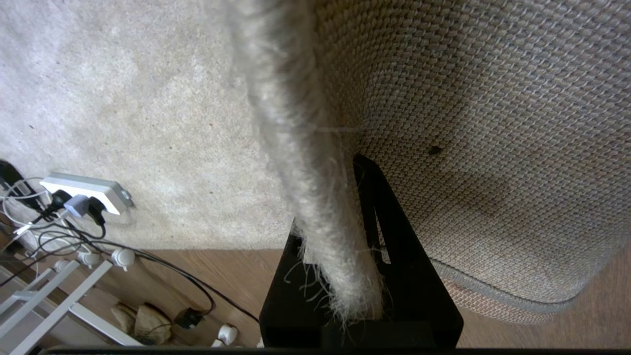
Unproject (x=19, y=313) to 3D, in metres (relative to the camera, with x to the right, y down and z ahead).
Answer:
(-0.756, 0.327, 0.810)

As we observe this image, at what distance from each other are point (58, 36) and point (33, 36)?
0.044m

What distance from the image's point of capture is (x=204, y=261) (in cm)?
65.6

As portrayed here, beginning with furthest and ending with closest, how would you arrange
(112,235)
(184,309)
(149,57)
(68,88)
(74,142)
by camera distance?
(184,309) > (112,235) > (74,142) > (68,88) > (149,57)

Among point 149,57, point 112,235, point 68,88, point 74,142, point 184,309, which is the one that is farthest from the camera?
point 184,309

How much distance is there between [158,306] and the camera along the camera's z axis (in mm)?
1063

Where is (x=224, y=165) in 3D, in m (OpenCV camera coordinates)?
(-0.117, -0.023, 0.403)

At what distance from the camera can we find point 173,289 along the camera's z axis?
2.868 feet

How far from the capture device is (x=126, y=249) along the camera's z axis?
766mm

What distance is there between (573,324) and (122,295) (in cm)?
130.3

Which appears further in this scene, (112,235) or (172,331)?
(172,331)

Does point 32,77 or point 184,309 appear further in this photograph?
point 184,309

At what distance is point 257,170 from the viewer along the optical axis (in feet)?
1.267

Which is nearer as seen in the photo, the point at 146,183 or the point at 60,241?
the point at 146,183

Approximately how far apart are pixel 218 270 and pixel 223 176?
31.5cm

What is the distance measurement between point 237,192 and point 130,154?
177mm

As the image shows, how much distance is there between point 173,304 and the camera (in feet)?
3.193

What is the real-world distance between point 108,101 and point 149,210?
233mm

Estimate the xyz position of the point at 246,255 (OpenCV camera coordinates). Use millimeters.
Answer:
(-125, 123, 560)

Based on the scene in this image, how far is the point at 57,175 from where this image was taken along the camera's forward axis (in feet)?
1.976

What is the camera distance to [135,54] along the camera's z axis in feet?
1.080

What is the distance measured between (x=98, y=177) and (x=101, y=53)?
28.7cm

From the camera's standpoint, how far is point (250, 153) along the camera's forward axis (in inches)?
14.58
